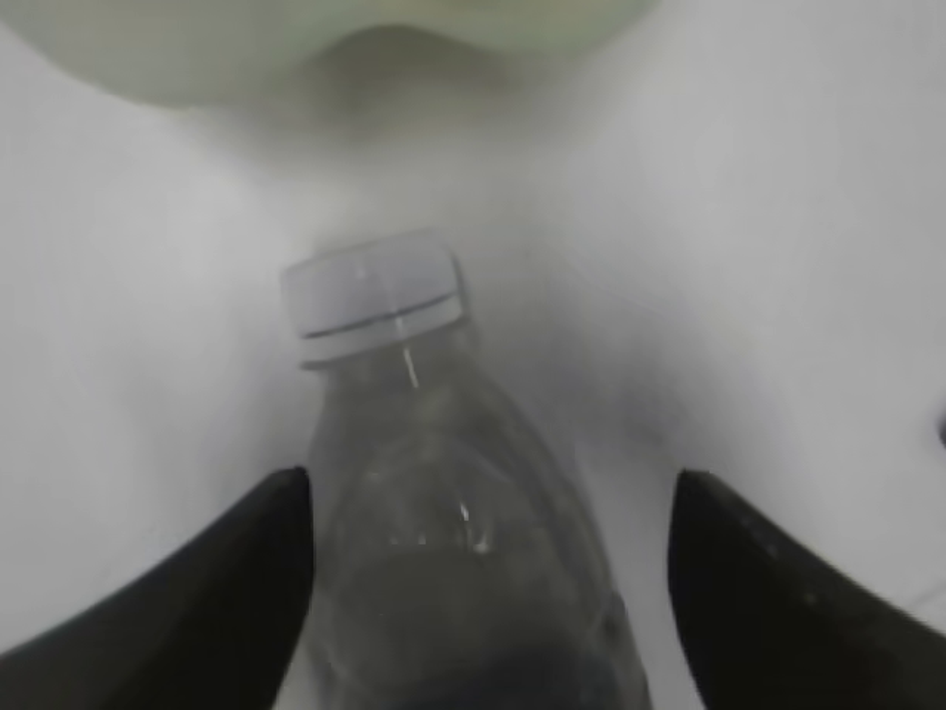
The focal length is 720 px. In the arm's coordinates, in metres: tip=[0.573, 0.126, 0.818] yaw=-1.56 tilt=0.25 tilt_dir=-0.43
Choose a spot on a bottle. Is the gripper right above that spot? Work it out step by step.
Bottle: at (442, 590)
Where the gripper would land: (466, 465)
Error right in the image ≈ -0.004 m
Error up in the image ≈ -0.027 m
Image right, in the arm's axes = (cos(yaw), sin(yaw)) = (cos(-1.56), sin(-1.56)) = (0.011, -1.000)
Image up, in the arm's axes = (-sin(yaw), cos(yaw)) = (1.000, 0.011)
Move = error right * image right + error up * image up = -0.004 * (0.011, -1.000) + (-0.027) * (1.000, 0.011) = (-0.027, 0.004) m
Goal = tip + move = (0.573, 0.126) + (-0.027, 0.004) = (0.546, 0.130) m
Distance to move = sqrt((-0.027)^2 + 0.004^2) = 0.027 m
Lined up (within 0.02 m)? 0.027 >= 0.02, so no
